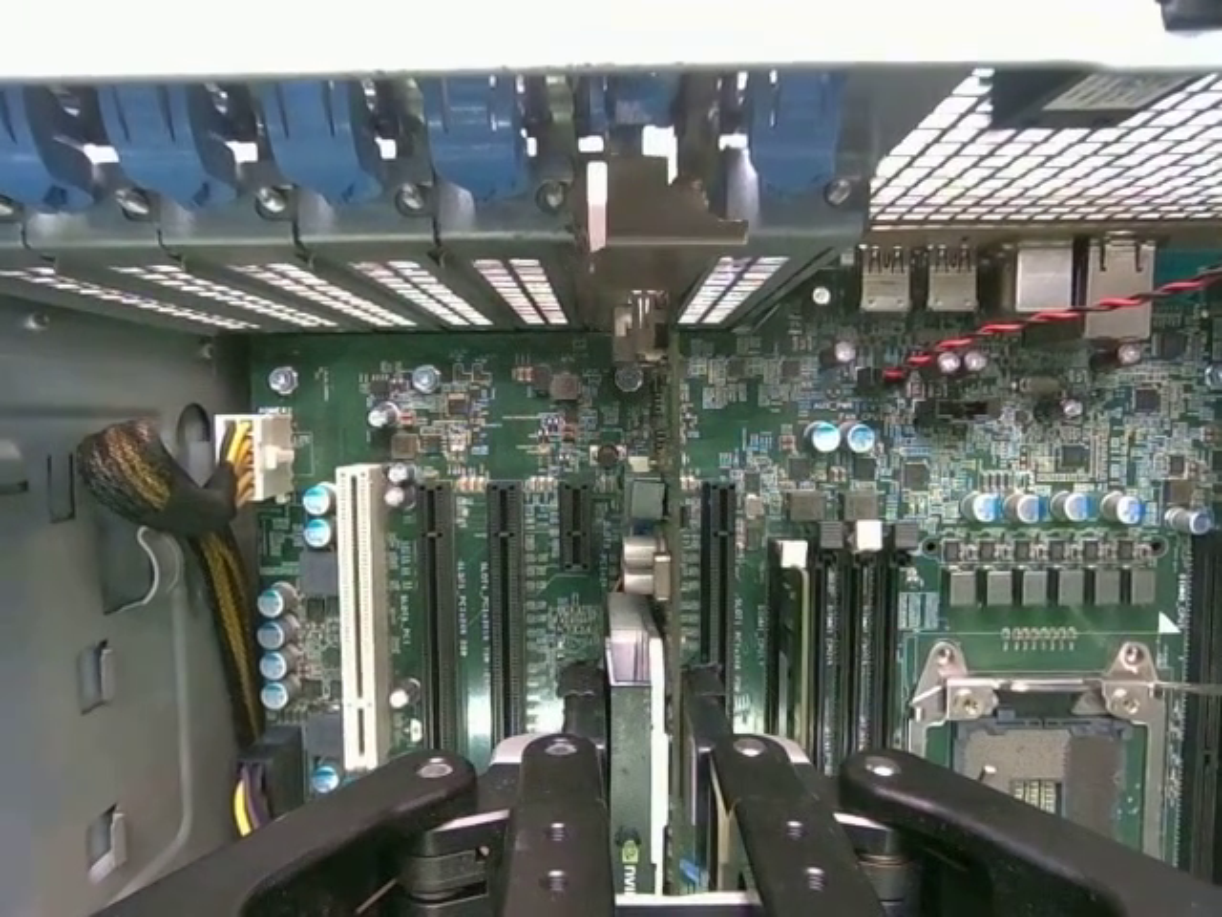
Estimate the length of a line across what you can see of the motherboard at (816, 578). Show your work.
Physical size ≈ 27.2 cm
Opposite edges: (265, 591), (1192, 570)
Size in pixels = sqrt((1192 - 265)^2 + (591 - 570)^2) = 927 px
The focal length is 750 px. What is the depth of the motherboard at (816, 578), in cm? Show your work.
Depth = focal length * physical size / size in pixels = 750 * 27.2 / 927 = 22.0 cm
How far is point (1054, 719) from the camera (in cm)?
22.0
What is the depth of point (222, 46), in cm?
6.7
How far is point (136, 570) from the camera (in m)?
0.176
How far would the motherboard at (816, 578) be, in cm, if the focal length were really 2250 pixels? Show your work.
Depth = focal length * physical size / size in pixels = 2250 * 27.2 / 927 = 66.0 cm
